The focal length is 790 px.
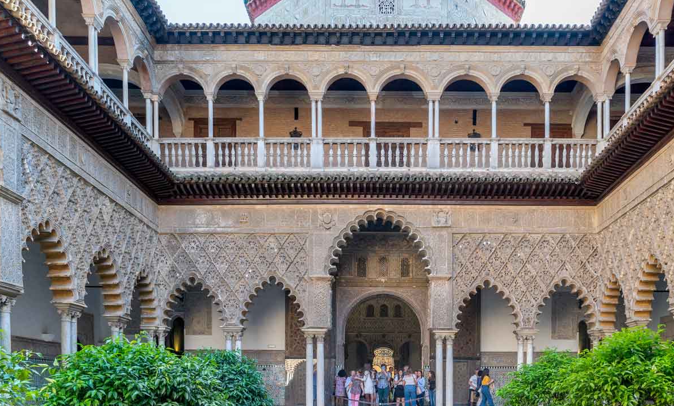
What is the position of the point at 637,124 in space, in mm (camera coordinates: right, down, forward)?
(4047, -1056, 10502)

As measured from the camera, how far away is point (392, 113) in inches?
645

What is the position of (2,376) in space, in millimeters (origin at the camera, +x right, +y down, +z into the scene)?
(-1915, 996, 4640)

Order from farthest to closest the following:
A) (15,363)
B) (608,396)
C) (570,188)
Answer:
1. (570,188)
2. (608,396)
3. (15,363)

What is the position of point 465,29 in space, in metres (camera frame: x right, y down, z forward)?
(2.31, -3.11, 14.21)

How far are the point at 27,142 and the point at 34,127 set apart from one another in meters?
0.30

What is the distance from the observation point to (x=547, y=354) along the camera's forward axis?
32.8 feet

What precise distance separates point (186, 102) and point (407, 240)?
537 centimetres

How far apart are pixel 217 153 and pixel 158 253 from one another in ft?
7.06

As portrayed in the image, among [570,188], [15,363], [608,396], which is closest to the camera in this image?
[15,363]

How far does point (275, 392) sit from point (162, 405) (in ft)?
29.3

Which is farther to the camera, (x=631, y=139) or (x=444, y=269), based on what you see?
(x=444, y=269)

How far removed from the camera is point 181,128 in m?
16.3

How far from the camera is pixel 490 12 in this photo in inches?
736

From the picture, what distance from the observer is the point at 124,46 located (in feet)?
42.8

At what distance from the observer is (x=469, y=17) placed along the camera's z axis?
59.1 feet

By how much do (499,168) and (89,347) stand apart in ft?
28.4

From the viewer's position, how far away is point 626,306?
40.1ft

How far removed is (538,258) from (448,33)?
4.38m

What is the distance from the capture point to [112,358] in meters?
7.27

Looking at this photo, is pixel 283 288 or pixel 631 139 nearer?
pixel 631 139

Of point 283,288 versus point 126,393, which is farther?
point 283,288

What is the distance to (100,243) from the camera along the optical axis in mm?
11711
